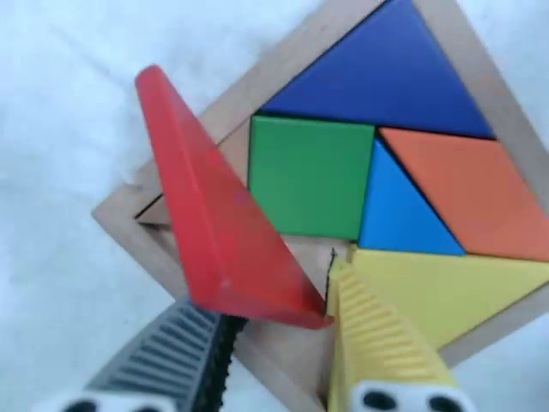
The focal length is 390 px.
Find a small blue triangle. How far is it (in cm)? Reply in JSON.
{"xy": [399, 215], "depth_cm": 11.6}
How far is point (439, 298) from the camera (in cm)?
12.7
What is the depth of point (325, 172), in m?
0.113
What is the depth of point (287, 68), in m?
0.106
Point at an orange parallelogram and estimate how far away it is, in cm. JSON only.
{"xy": [463, 190], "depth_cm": 11.3}
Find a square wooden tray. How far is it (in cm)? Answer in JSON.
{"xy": [283, 64], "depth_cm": 10.6}
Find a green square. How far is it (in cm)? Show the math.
Position in the image: (309, 175)
Endpoints: (248, 172), (366, 183)
Apparent size = sqrt((366 - 248)^2 + (183 - 172)^2) = 119 px
True size ≈ 3.5 cm
Distance from the camera = focal length * true size / apparent size = 390 * 3.5 / 119 = 11.5 cm
